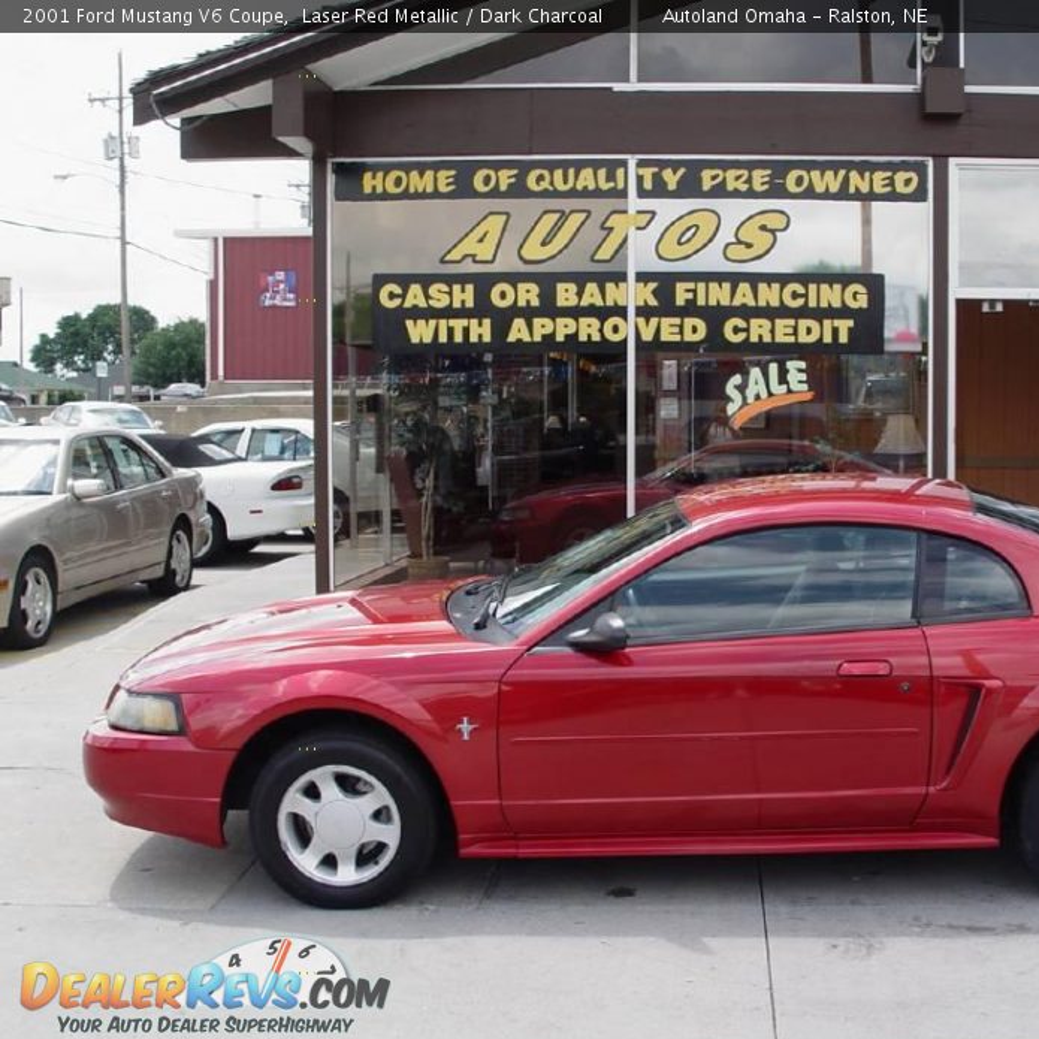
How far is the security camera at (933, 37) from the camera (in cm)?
953.1
